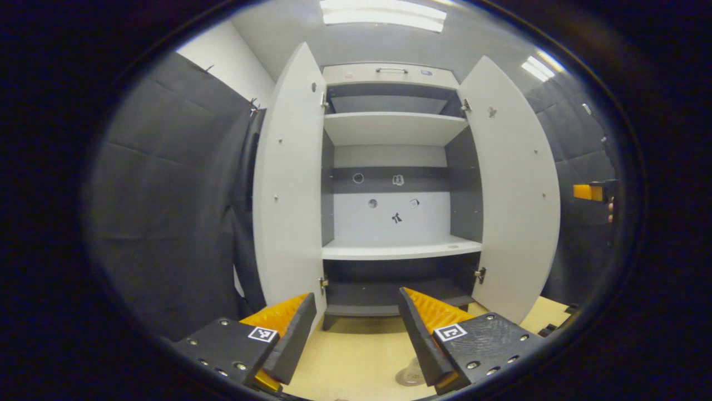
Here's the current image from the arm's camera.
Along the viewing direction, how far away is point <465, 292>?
45.8cm.
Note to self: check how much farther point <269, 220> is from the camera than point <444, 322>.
14.2cm.
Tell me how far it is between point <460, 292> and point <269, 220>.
63.6cm.
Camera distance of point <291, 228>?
28.8cm.
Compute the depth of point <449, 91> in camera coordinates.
46.4cm.
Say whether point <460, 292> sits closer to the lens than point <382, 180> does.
Yep.
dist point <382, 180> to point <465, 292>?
60.4cm.
